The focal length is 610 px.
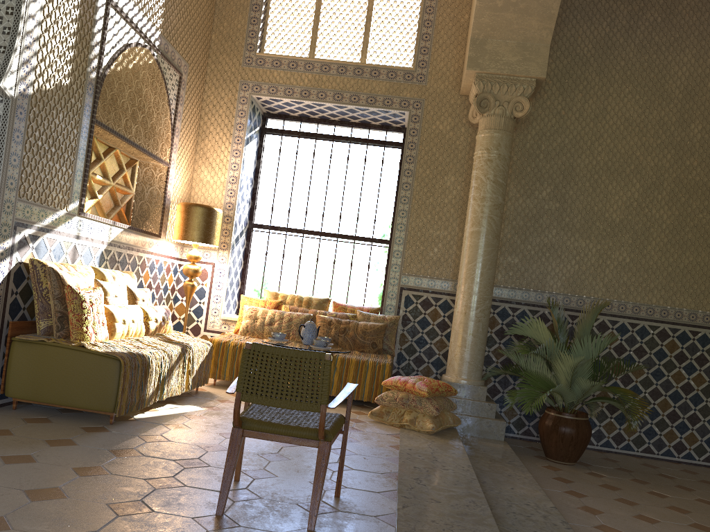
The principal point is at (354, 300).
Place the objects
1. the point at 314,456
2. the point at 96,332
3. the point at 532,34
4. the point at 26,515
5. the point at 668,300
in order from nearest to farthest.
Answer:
the point at 26,515 < the point at 314,456 < the point at 96,332 < the point at 532,34 < the point at 668,300

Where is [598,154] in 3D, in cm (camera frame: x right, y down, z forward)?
(411, -245, 1035)

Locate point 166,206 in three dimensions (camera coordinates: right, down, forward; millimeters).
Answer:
(-3059, -1515, 9938)

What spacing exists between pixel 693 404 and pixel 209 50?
10283 millimetres

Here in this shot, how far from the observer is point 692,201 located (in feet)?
33.5

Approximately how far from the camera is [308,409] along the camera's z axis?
13.8 feet

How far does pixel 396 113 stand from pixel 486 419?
215 inches

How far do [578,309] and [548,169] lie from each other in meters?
2.42

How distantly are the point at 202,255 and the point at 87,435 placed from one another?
5.49m

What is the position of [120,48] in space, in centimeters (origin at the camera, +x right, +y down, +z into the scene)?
(-301, -324, 789)

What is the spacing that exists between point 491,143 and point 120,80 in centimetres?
544

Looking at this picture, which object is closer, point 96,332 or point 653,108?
point 96,332

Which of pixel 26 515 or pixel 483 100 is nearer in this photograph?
pixel 26 515

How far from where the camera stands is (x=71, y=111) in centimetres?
697

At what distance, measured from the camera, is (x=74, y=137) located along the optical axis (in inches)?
280

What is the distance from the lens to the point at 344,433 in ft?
16.2

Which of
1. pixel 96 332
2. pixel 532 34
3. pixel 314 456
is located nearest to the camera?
pixel 314 456

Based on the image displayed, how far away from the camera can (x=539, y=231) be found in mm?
10413

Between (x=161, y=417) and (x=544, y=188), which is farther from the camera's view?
(x=544, y=188)

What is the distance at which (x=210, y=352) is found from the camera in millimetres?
8890

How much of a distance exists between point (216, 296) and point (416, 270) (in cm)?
354

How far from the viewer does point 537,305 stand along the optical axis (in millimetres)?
10396

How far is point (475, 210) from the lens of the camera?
31.6 ft
